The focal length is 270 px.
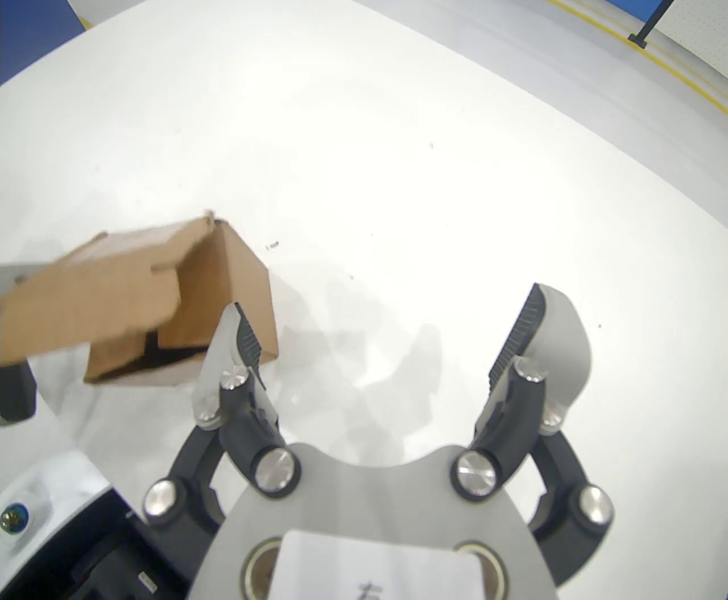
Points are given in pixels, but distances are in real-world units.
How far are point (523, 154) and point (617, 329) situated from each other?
0.22 metres

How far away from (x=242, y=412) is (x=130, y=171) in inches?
12.45

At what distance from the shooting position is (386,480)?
5.4 centimetres

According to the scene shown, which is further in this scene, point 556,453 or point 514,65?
point 514,65

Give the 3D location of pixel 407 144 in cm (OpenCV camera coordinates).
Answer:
(3.9, -15.9, 30.9)

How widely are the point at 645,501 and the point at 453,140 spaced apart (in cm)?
39.1

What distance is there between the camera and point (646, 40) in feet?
5.86

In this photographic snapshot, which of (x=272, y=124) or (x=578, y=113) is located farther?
(x=578, y=113)

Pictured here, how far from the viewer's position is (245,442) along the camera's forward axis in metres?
0.07

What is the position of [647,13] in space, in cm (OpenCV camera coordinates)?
(192.3, -190.3, 166.9)

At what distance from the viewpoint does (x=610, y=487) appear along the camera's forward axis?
7.98 inches

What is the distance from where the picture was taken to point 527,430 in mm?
62

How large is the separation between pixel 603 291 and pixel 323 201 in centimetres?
29.1

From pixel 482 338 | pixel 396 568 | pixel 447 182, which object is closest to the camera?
pixel 396 568

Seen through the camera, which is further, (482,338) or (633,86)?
(633,86)

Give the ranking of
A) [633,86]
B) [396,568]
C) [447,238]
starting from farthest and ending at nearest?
[633,86] → [447,238] → [396,568]

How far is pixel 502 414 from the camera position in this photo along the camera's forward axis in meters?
0.07

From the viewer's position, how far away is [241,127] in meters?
0.29

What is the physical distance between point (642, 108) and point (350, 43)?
208.8 cm

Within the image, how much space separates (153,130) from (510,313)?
1.360ft

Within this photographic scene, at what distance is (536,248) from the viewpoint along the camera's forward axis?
0.910ft

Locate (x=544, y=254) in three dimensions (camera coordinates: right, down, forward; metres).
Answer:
(0.173, -0.030, 0.276)

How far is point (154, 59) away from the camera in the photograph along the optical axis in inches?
12.52
